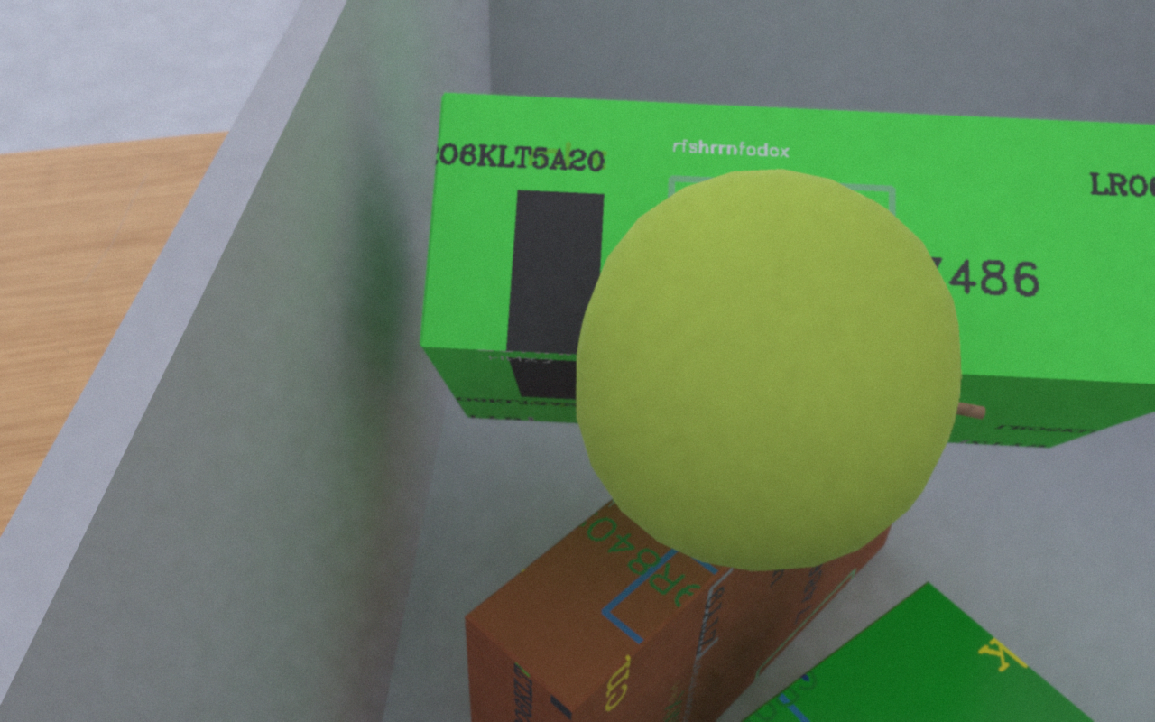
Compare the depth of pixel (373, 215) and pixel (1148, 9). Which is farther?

Pixel (1148, 9) is the farther one.

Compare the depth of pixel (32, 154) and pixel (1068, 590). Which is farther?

Pixel (32, 154) is the farther one.

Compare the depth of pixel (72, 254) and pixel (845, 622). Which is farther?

Pixel (72, 254) is the farther one.

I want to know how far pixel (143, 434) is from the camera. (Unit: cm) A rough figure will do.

I'd estimate 15 cm.

